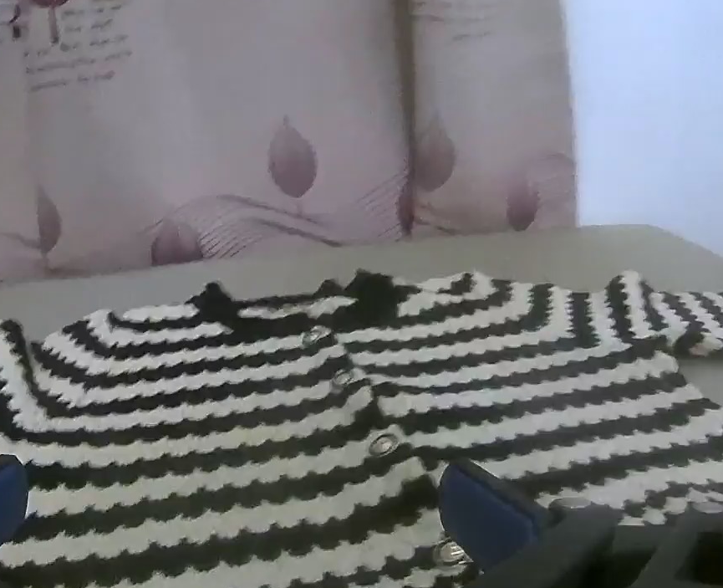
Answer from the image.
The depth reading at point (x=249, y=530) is 0.257 m.
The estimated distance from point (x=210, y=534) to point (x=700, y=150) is 0.903 m.
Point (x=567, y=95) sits 0.733 m from the camera.
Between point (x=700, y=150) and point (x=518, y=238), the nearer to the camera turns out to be point (x=518, y=238).
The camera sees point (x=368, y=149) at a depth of 0.673 m.
